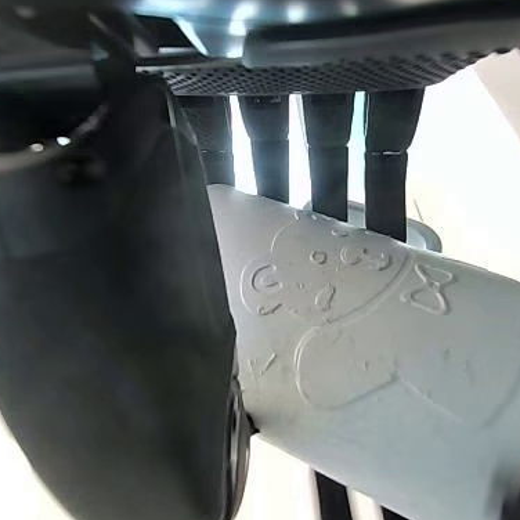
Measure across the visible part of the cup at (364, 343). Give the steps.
Physical size ≈ 5.2 cm
Edge pixels: (321, 471), (399, 242)
Size in the image = sqrt((399 - 321)^2 + (471 - 242)^2) = 242 px
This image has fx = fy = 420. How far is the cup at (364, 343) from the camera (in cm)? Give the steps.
Distance = focal length * physical size / size in the image = 420 * 5.2 / 242 = 9.0 cm
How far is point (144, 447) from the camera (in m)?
0.06
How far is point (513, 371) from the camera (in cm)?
8.0
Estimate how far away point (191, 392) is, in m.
0.06
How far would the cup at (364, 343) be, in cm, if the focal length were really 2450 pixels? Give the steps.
Distance = focal length * physical size / size in the image = 2450 * 5.2 / 242 = 52.6 cm
